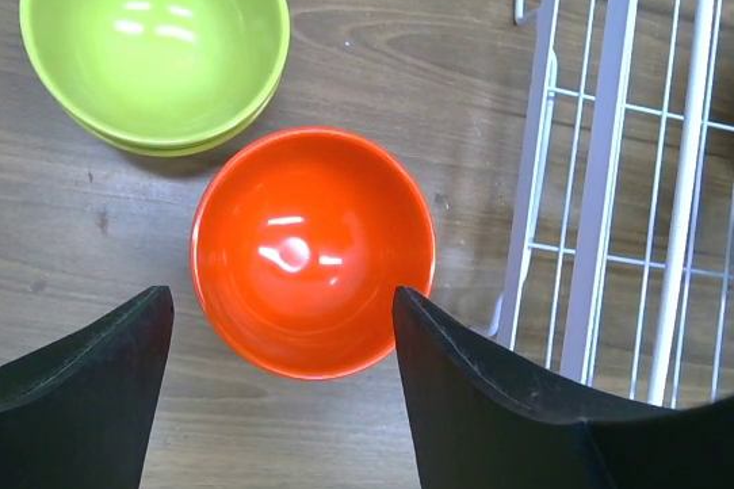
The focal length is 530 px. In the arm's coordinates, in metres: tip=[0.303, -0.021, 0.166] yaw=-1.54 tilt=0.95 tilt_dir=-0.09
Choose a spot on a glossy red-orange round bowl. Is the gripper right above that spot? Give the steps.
Glossy red-orange round bowl: at (310, 226)
Spot straight below the gripper: (251, 286)
Error right in the picture ≈ 0.030 m
Error up in the picture ≈ 0.030 m
Picture right, in the arm's axes = (cos(yaw), sin(yaw)) = (cos(-1.54), sin(-1.54)) = (0.031, -1.000)
Picture up, in the arm's axes = (-sin(yaw), cos(yaw)) = (1.000, 0.031)
Move = error right × picture right + error up × picture up = 0.030 × (0.031, -1.000) + 0.030 × (1.000, 0.031) = (0.031, -0.029) m
Target = tip + move = (0.303, -0.021) + (0.031, -0.029) = (0.334, -0.050) m
Distance to move = √(0.031² + (-0.029)²) = 0.042 m
Lined up (within 0.02 m)? 0.042 ≥ 0.02, so no
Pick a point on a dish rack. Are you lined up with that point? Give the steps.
Dish rack: at (593, 279)
Spot straight below the gripper: (251, 286)
Error right in the picture ≈ 0.130 m
Error up in the picture ≈ 0.004 m
Picture right, in the arm's axes = (cos(yaw), sin(yaw)) = (cos(-1.54), sin(-1.54)) = (0.031, -1.000)
Picture up, in the arm's axes = (-sin(yaw), cos(yaw)) = (1.000, 0.031)
Move = error right × picture right + error up × picture up = 0.130 × (0.031, -1.000) + 0.004 × (1.000, 0.031) = (0.008, -0.130) m
Target = tip + move = (0.303, -0.021) + (0.008, -0.130) = (0.311, -0.151) m
Distance to move = √(0.008² + (-0.130)²) = 0.130 m
Lined up (within 0.02 m)? 0.130 ≥ 0.02, so no
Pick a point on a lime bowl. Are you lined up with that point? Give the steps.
Lime bowl: at (157, 26)
Spot straight below the gripper: (251, 286)
Error right in the picture ≈ -0.047 m
Error up in the picture ≈ 0.126 m
Picture right, in the arm's axes = (cos(yaw), sin(yaw)) = (cos(-1.54), sin(-1.54)) = (0.031, -1.000)
Picture up, in the arm's axes = (-sin(yaw), cos(yaw)) = (1.000, 0.031)
Move = error right × picture right + error up × picture up = -0.047 × (0.031, -1.000) + 0.126 × (1.000, 0.031) = (0.125, 0.051) m
Target = tip + move = (0.303, -0.021) + (0.125, 0.051) = (0.428, 0.030) m
Distance to move = √(0.125² + 0.051²) = 0.135 m
Lined up (within 0.02 m)? 0.135 ≥ 0.02, so no
